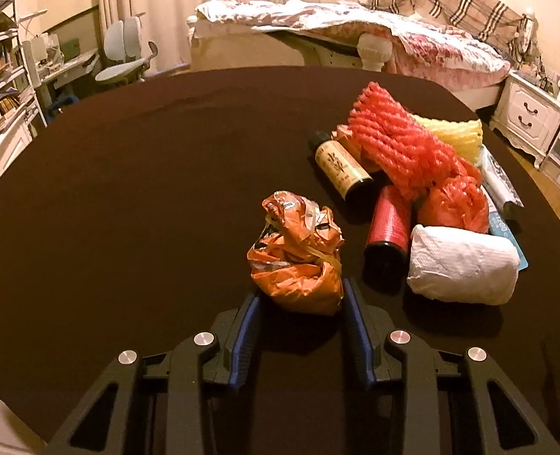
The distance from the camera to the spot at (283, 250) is 3.9 inches.
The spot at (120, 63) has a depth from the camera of 63.9 inches.
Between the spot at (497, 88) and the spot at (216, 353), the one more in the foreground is the spot at (216, 353).
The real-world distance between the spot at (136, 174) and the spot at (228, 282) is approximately 5.4 inches.
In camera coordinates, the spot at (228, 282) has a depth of 5.3 inches.
